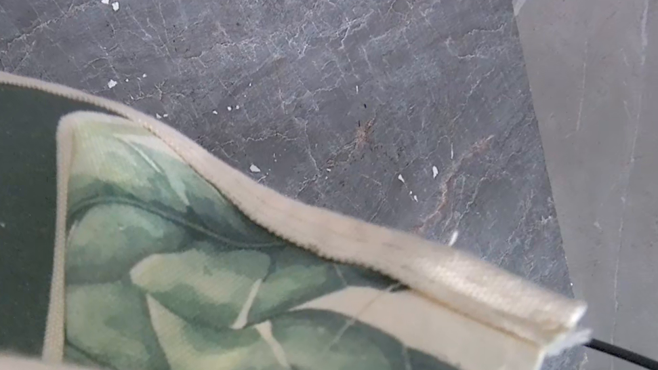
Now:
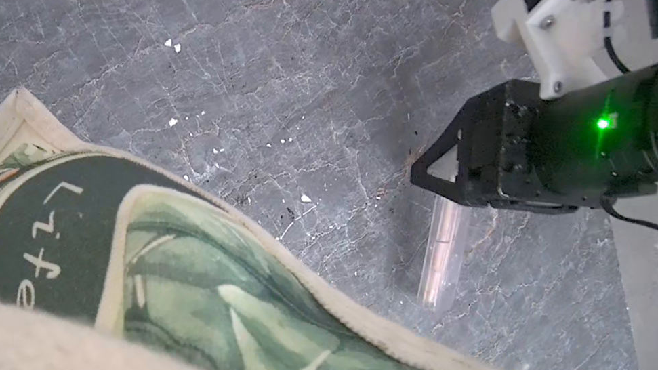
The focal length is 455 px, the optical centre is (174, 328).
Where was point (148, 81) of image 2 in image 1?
[84, 39]
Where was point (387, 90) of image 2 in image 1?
[335, 61]
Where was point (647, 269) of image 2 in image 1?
[588, 248]
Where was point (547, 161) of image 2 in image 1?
moved
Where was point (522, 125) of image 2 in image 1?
moved
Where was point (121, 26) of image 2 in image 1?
out of view
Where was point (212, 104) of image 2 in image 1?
[154, 66]
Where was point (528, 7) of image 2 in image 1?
moved
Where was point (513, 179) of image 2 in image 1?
moved
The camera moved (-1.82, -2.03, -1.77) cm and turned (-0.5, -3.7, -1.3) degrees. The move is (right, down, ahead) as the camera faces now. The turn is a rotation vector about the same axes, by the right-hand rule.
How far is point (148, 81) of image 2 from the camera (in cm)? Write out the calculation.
Match in image 1: (84, 39)
Lens distortion: small, but non-square pixels can throw off triangulation
Depth ≈ 32.4 cm
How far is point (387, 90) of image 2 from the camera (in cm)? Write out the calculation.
Match in image 1: (335, 61)
Lens distortion: small, but non-square pixels can throw off triangulation
Depth ≈ 39.7 cm
